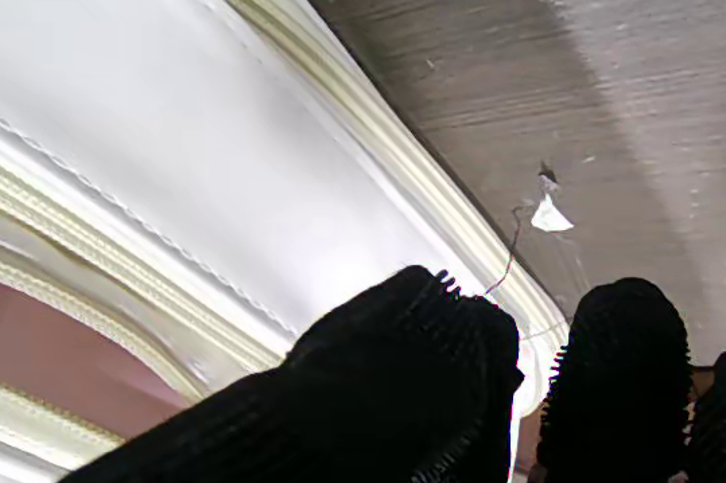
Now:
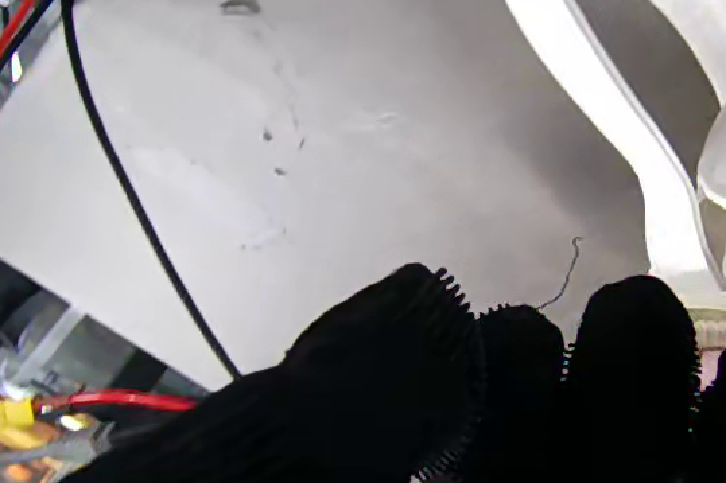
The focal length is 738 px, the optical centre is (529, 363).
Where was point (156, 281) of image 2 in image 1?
out of view
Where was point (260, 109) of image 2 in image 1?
out of view
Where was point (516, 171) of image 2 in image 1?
out of view
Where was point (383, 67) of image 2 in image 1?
out of view
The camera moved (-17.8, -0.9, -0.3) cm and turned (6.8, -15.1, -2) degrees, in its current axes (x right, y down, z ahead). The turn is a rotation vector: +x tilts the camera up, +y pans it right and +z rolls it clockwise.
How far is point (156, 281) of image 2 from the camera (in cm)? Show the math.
In image 1: out of view, so can't triangulate
Depth by eye: about 71.2 cm
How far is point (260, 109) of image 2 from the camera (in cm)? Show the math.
In image 1: out of view, so can't triangulate
Depth by eye: about 37.0 cm
